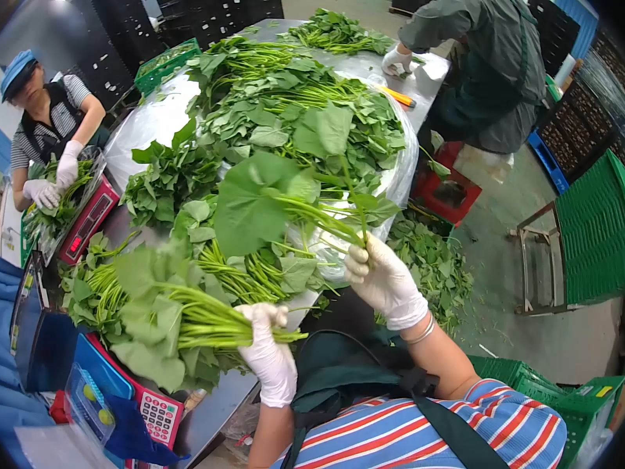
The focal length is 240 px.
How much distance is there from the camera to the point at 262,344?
251 millimetres

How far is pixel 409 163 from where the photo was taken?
541mm

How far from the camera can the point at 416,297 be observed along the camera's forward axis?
286 millimetres

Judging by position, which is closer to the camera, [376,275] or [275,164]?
[275,164]

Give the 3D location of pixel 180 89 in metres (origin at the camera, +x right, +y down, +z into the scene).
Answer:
(-0.561, -0.630, 0.778)

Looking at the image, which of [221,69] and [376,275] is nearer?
[376,275]

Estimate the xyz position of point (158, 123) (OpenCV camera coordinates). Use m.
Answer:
(-0.573, -0.419, 0.690)

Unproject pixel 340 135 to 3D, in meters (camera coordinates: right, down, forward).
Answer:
(0.024, -0.083, 0.189)

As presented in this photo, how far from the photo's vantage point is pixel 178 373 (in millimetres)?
188

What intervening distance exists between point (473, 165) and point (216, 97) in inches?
38.98

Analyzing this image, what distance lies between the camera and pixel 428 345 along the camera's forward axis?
0.293m

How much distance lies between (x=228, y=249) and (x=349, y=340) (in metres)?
0.329

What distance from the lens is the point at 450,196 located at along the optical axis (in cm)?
139.4

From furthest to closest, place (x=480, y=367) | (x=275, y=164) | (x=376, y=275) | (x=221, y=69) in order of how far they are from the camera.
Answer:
1. (x=480, y=367)
2. (x=221, y=69)
3. (x=376, y=275)
4. (x=275, y=164)

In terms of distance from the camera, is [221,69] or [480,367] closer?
[221,69]

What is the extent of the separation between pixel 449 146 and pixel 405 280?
3.196ft

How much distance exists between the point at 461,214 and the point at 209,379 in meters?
1.421

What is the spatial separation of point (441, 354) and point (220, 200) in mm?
355

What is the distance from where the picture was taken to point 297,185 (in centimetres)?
18.9

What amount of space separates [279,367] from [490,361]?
112.8 cm

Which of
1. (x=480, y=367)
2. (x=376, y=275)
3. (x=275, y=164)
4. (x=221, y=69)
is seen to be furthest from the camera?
(x=480, y=367)

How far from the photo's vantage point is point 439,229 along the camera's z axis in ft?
3.838

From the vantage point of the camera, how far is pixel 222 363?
32.2 cm
